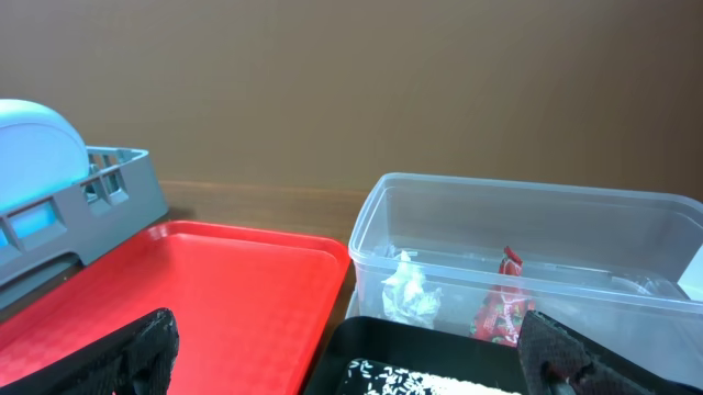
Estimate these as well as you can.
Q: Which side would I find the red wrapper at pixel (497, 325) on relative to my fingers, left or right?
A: right
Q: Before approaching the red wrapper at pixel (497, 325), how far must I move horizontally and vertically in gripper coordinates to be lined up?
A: right 0.113 m and down 0.131 m
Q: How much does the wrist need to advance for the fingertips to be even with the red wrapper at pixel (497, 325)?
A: approximately 0.135 m
